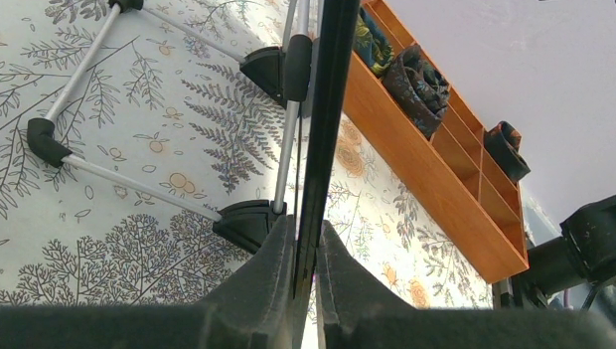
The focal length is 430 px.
### How far from the camera would you say the spot at pixel [140, 166] is? Reply in plain English.
The spot at pixel [140, 166] is at a depth of 9.6 in.

### How far from the camera would you say the spot at pixel [332, 90] is? Reply in plain English.
The spot at pixel [332, 90] is at a depth of 3.2 in.

### How far from the camera would you say the spot at pixel [416, 268] is? Reply in plain English.
The spot at pixel [416, 268] is at a depth of 15.7 in.

### How far from the camera would you say the spot at pixel [210, 119] is? Reply in plain English.
The spot at pixel [210, 119] is at a depth of 12.1 in.

### How far from the camera would you say the spot at pixel [118, 246] is? Reply in plain English.
The spot at pixel [118, 246] is at a depth of 8.3 in.

### How far from the camera would you say the spot at pixel [547, 225] is? Reply in plain English.
The spot at pixel [547, 225] is at a depth of 32.7 in.

### How far does the camera sit from the spot at pixel [442, 91]? Reply in plain English.
The depth of the spot at pixel [442, 91] is 20.5 in.

### Straight-line distance, the spot at pixel [140, 166] to the spot at pixel [416, 268]? Reply in plain English.
Measured point to point, the spot at pixel [140, 166] and the spot at pixel [416, 268] are 10.5 in apart.

